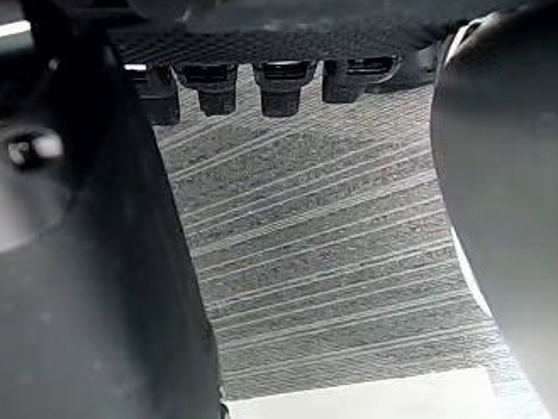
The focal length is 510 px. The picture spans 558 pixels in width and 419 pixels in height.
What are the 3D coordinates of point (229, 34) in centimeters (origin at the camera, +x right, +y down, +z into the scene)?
(-0.7, -2.5, 7.2)

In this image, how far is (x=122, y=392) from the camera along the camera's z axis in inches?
2.51

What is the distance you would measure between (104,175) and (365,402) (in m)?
0.669

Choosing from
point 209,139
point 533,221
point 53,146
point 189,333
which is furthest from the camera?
point 209,139

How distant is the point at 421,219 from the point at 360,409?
9.88 inches

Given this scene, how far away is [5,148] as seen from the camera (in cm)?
4.6

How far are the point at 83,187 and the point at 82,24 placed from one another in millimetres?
21

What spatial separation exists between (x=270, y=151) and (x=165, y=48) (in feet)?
1.903

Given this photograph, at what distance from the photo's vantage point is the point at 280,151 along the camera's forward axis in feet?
2.134

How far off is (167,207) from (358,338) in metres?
0.656

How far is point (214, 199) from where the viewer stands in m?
0.690

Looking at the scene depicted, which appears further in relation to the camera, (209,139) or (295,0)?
(209,139)

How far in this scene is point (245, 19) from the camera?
0.063 m

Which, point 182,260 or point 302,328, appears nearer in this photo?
point 182,260

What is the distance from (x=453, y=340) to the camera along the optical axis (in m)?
0.666

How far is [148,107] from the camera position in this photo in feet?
0.394

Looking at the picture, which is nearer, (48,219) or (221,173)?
(48,219)

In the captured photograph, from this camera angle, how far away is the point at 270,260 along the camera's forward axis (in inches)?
27.36

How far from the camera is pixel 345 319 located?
0.694 metres

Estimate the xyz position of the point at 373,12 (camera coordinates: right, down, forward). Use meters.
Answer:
(0.011, -0.023, 0.062)

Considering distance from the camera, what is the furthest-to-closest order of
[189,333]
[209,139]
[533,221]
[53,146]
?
[209,139] → [533,221] → [189,333] → [53,146]

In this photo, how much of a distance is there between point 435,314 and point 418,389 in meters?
0.096

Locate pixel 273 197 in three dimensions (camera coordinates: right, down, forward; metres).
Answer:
(-0.006, -0.015, 0.669)
